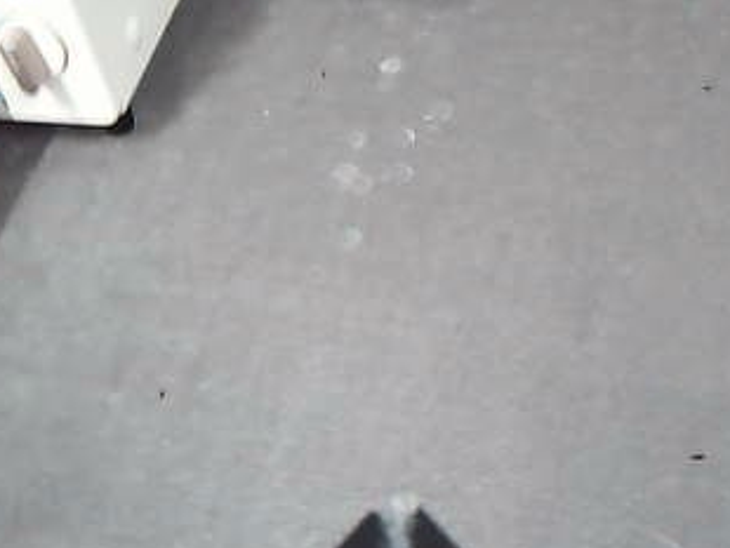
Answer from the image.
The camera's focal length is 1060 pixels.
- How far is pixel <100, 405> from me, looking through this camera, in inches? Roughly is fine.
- about 20 inches
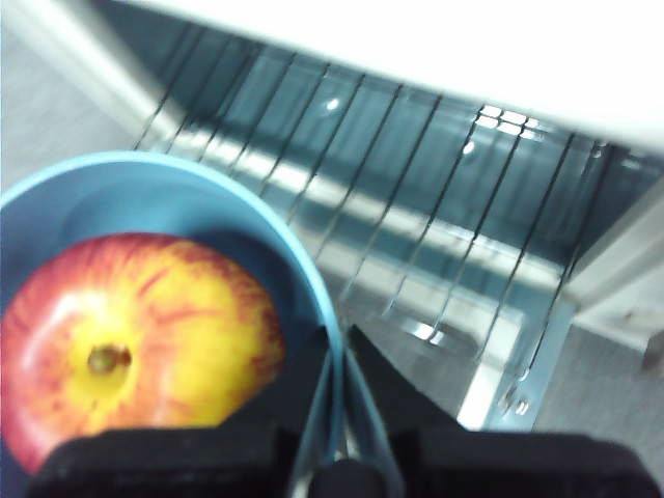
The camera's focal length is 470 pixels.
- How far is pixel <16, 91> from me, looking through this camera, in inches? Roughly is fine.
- about 17 inches
